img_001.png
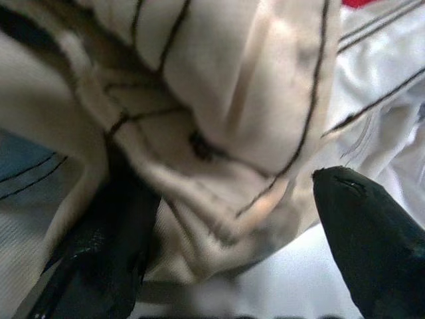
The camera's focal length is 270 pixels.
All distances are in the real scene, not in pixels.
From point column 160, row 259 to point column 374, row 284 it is six centimetres.
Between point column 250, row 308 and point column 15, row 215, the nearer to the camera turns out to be point column 15, row 215.
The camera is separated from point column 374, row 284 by seven centimetres.
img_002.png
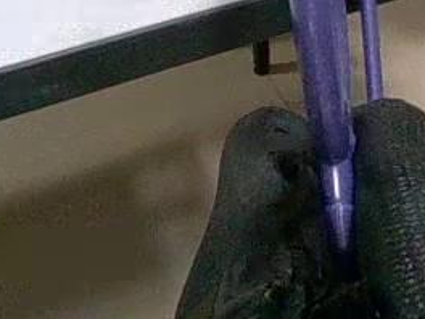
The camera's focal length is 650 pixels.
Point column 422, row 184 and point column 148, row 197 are ninety-three centimetres apart.
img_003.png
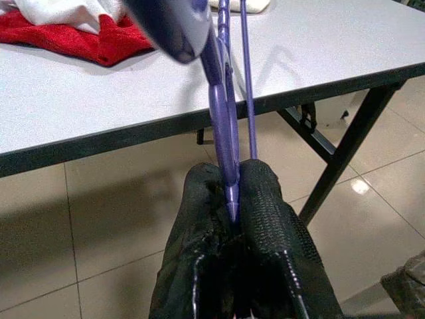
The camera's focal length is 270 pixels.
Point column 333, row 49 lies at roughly twenty-six centimetres from the camera.
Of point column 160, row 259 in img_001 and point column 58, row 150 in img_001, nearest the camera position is point column 58, row 150 in img_001.
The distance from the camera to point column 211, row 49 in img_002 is eighteen centimetres.
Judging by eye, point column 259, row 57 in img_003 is twenty-three centimetres from the camera.
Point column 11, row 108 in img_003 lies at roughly sixteen centimetres from the camera.
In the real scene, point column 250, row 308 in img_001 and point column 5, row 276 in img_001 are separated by nine centimetres, point to point.
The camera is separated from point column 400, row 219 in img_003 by one hundred centimetres.
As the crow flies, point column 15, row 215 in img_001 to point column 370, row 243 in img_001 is ten centimetres.
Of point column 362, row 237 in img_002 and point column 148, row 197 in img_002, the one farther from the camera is point column 148, row 197 in img_002.
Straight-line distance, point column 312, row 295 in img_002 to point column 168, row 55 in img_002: thirteen centimetres.
